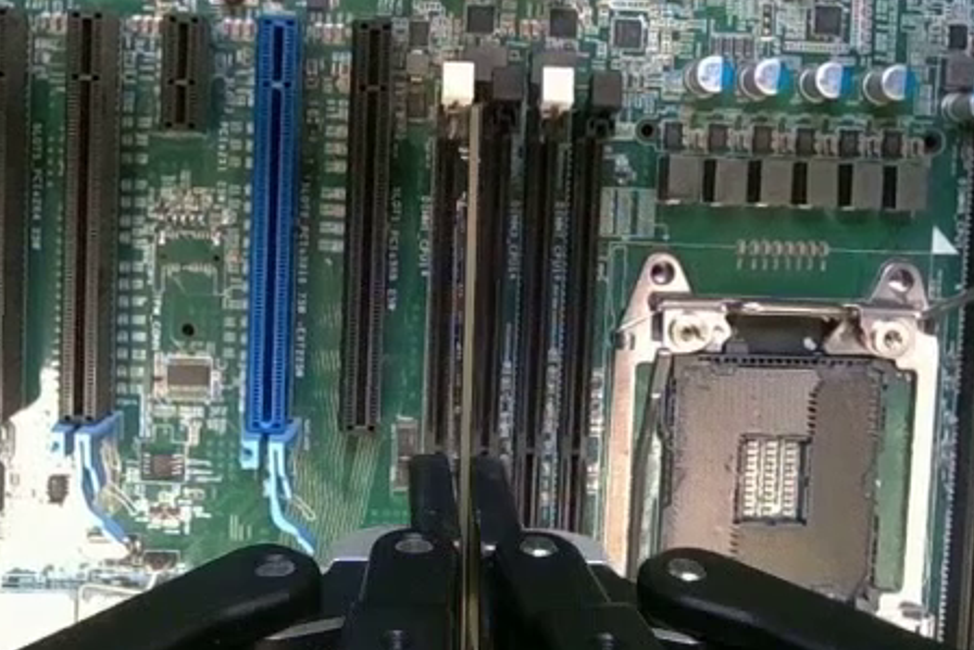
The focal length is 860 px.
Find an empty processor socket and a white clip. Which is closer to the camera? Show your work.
Empty processor socket: pixel (775, 451), depth ≈ 19.6 cm
White clip: pixel (457, 81), depth ≈ 17.6 cm
Depths: 17.6 < 19.6
Answer: white clip
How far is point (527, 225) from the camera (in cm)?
19.2
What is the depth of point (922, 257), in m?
0.196
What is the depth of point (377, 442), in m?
0.197
